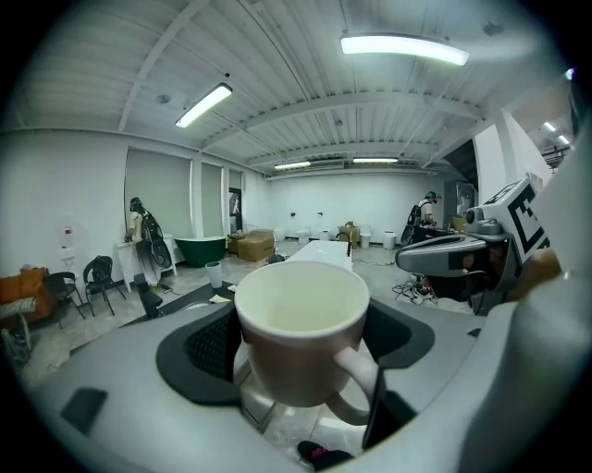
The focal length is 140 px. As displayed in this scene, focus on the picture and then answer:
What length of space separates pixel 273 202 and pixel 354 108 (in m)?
4.454

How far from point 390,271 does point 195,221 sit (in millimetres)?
4436

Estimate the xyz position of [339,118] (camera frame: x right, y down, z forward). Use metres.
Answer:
(0.724, -2.074, 2.049)

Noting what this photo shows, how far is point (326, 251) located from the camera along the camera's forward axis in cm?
199.9

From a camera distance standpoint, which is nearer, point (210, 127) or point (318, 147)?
point (210, 127)

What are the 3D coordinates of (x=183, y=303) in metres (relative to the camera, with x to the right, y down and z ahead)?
(-0.504, 0.309, 0.469)

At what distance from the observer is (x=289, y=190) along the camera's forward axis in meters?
5.317

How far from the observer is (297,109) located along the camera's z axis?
1.709 m

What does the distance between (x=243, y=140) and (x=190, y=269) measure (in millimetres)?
3110

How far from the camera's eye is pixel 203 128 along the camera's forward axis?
205.9cm

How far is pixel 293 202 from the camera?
17.492ft

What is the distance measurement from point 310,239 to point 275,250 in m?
1.907

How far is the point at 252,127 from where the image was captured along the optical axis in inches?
82.24

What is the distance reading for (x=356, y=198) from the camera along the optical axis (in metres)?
4.499

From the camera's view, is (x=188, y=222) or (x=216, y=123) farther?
(x=188, y=222)

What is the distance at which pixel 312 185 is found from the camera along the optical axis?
4.970 meters

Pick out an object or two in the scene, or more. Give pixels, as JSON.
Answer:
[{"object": "mug", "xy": [301, 323]}]

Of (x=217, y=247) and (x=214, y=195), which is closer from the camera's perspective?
(x=217, y=247)
